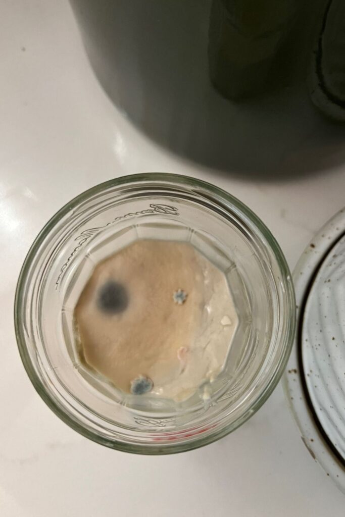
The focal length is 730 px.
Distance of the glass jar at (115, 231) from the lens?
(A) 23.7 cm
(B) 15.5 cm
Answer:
A
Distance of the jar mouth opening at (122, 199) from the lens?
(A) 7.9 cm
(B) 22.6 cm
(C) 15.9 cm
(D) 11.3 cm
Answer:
B
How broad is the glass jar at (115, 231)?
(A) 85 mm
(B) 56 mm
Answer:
A
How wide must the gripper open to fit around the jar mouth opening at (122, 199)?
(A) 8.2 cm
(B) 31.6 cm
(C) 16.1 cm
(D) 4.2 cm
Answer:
A
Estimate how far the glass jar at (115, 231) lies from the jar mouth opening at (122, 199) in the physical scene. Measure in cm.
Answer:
1.5 cm
